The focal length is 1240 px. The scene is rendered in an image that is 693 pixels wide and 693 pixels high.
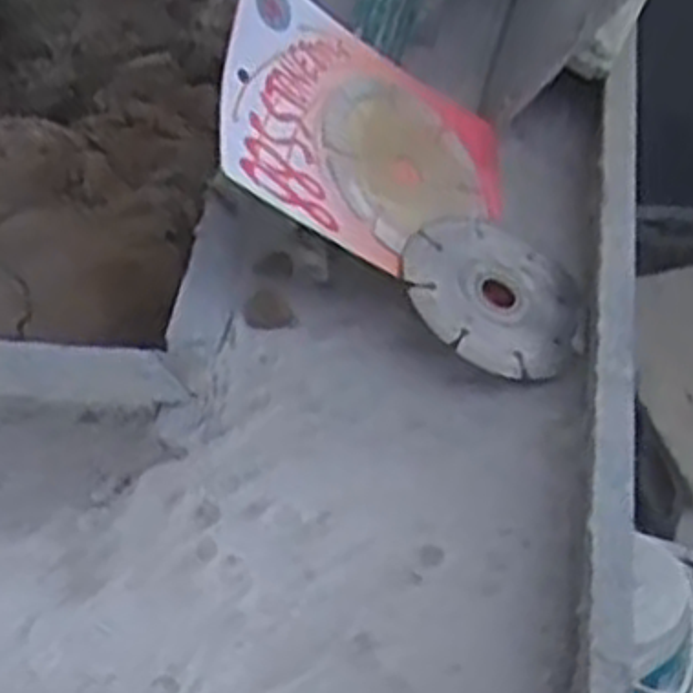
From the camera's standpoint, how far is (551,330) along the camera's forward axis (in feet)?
2.035

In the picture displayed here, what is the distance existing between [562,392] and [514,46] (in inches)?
11.36

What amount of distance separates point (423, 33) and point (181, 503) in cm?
34.9

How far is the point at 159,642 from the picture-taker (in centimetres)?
53.0

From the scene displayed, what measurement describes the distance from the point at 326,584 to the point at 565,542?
4.28 inches

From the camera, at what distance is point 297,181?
22.97 inches

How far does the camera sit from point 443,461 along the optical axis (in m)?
0.575

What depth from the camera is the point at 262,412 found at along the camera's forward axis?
60.7 cm

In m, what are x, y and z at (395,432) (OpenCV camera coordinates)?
(0.023, 0.041, 0.590)

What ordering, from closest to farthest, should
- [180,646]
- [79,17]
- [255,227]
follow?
[180,646]
[255,227]
[79,17]

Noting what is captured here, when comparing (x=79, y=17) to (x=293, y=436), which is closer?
(x=293, y=436)

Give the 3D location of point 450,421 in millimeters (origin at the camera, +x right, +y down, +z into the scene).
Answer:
(49, 35, 587)

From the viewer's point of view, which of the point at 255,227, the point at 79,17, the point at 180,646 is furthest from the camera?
the point at 79,17

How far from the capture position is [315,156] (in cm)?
60.0

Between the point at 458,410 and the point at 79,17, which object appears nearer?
the point at 458,410

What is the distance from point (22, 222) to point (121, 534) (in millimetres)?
178

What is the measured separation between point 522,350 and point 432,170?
0.111 metres

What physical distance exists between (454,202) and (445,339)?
88mm

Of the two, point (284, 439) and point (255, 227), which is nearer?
point (284, 439)

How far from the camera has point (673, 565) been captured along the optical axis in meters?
1.397

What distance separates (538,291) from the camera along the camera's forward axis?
0.635 metres

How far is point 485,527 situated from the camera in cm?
55.6

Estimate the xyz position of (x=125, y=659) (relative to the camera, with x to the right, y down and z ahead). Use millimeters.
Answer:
(-96, 135, 525)
